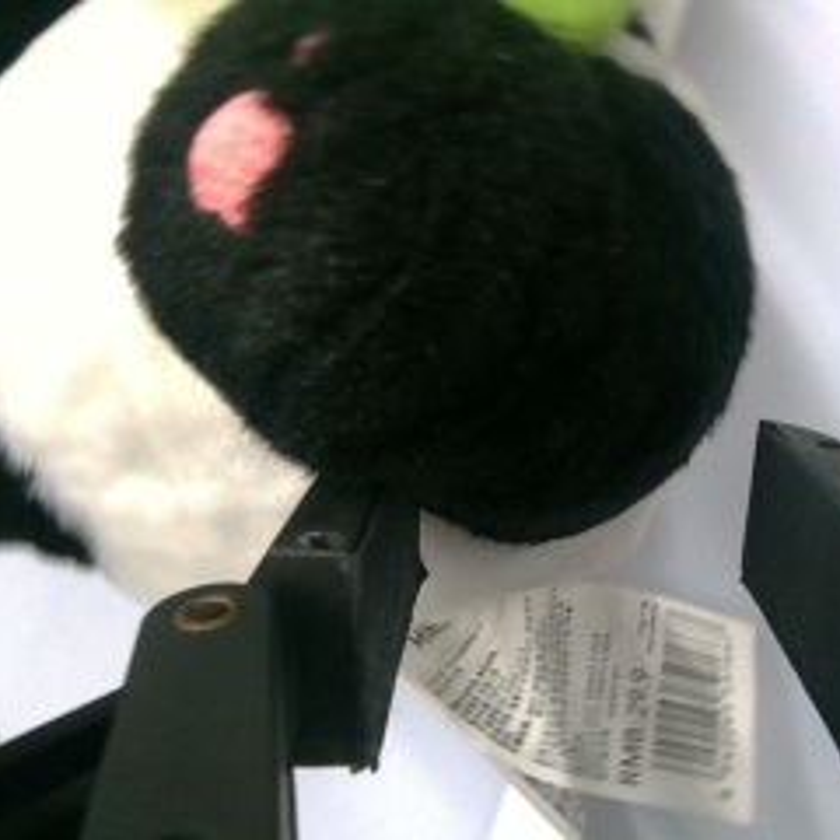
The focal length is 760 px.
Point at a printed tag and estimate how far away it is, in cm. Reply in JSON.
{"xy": [593, 691], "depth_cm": 16.7}
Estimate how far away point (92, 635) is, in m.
0.189
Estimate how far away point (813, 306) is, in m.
0.188
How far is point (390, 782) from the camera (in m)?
0.168
